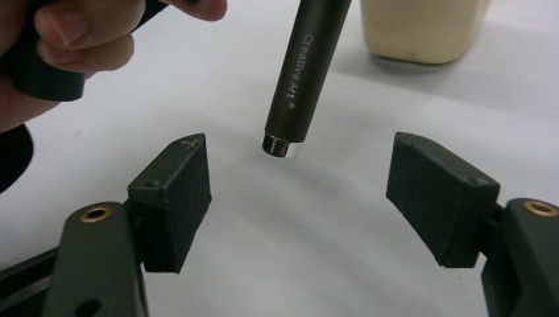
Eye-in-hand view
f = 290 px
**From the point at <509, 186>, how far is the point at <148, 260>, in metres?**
0.183 m

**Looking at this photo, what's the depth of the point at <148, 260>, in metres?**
0.076 m

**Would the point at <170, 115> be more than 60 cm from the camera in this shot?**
no

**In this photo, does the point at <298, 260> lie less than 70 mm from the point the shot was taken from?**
no

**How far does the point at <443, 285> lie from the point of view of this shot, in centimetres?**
13.9 cm

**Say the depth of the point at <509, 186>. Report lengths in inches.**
6.2 in

